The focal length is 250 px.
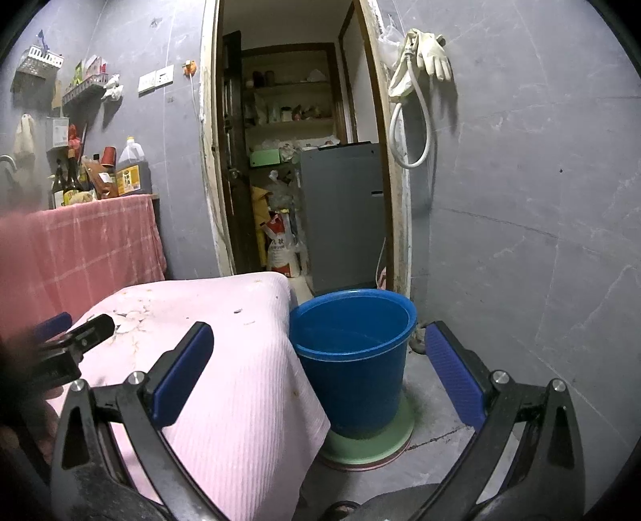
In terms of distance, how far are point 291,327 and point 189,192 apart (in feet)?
2.141

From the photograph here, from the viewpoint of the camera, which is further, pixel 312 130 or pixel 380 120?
pixel 312 130

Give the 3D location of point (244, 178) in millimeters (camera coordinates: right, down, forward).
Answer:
(-498, -526, 1613)

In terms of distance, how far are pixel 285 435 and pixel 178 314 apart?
0.902 ft

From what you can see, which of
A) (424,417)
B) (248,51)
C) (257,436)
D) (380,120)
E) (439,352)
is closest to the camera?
(439,352)

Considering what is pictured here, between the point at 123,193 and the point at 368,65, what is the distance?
1.157 m

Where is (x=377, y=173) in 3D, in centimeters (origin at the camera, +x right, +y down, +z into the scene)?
(33.6, -43.8, 125.9)

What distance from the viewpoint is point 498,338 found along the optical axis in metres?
0.545

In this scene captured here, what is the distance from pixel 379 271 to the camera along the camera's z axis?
136.7 cm

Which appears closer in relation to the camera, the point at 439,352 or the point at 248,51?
the point at 439,352

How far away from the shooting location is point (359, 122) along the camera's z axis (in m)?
1.690

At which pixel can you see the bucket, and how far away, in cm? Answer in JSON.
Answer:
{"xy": [353, 361], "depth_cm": 35.7}

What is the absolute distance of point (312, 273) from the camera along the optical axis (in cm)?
134.9

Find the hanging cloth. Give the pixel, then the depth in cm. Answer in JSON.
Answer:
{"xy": [240, 381], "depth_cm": 22.3}

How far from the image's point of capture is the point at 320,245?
130.4 centimetres

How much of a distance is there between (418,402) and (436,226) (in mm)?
658

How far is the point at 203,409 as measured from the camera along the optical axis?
18.1cm

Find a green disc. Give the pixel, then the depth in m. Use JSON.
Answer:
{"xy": [369, 441], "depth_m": 0.463}

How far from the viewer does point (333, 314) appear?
59.8cm

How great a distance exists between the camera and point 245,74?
175.4cm
